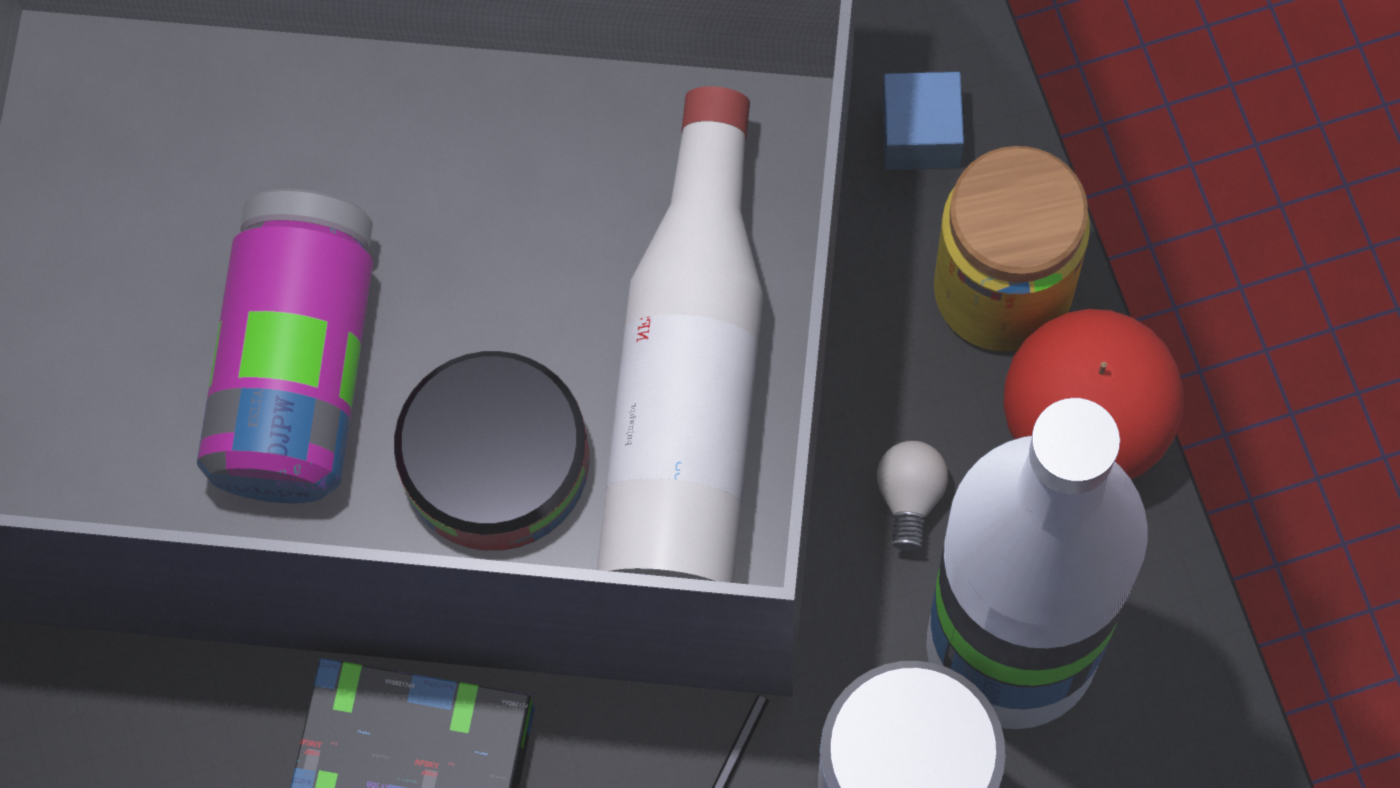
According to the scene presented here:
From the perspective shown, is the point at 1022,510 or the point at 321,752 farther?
the point at 321,752

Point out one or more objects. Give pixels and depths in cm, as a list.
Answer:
- jar [287, 347]: 132.4 cm
- block [922, 120]: 138.9 cm

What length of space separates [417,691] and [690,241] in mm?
230

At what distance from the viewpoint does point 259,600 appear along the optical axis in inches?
49.94

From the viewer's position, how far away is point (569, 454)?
133.5 cm

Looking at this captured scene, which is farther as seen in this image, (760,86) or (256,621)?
(760,86)

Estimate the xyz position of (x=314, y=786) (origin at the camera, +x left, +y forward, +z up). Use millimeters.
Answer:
(165, 1298, -168)

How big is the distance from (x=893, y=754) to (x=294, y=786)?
26.5 centimetres

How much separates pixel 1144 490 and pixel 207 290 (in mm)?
437

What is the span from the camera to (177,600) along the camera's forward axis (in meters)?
1.284

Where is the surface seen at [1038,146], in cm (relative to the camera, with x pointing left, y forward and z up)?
(-15.8, 141.6, 11.5)

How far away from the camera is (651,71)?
4.691 feet

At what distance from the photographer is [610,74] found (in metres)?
1.430

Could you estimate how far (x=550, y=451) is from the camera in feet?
4.382

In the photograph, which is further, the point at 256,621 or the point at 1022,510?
the point at 256,621

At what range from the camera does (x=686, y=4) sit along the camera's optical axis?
1367mm

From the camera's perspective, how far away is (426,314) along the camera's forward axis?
1.394 m

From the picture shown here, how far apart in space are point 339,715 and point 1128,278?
38.38 inches
